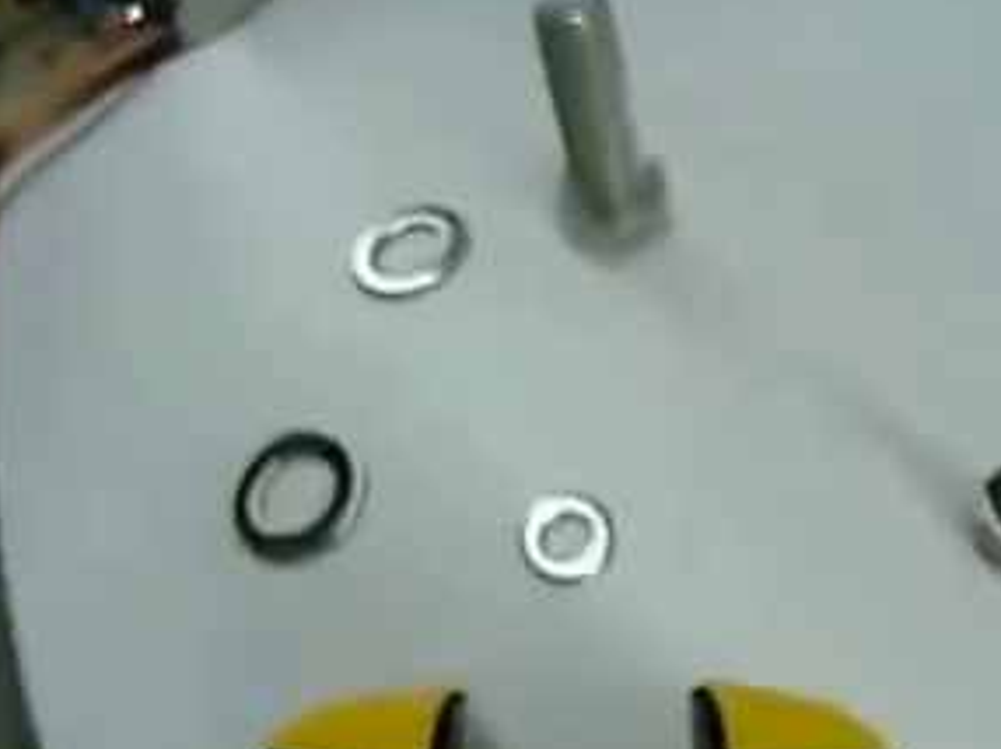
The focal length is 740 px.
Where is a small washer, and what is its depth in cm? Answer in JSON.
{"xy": [561, 509], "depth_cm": 15.4}
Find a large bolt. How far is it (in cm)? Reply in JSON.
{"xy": [614, 190], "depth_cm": 18.7}
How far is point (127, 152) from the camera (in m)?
0.323
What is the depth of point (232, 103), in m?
0.322
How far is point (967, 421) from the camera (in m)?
0.145
